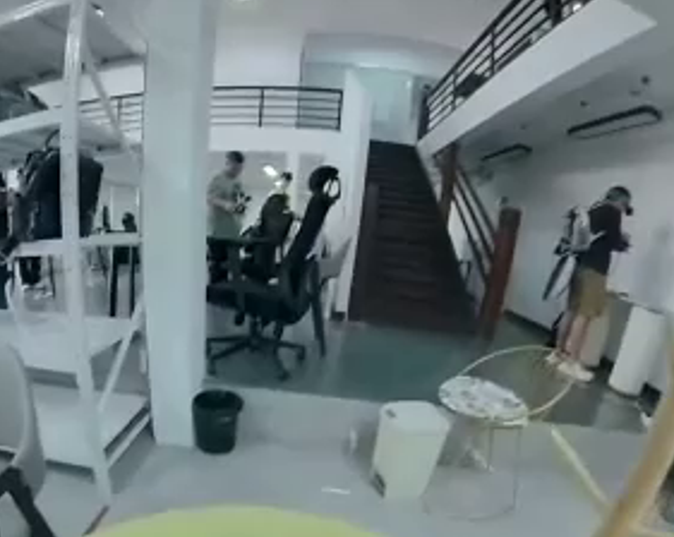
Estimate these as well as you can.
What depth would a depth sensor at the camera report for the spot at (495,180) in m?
About 5.98 m
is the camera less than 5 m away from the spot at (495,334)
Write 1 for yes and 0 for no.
1
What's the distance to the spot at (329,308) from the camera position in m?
About 3.49 m
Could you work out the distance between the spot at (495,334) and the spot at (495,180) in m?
About 3.29 m
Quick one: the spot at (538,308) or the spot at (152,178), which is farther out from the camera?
The spot at (538,308)
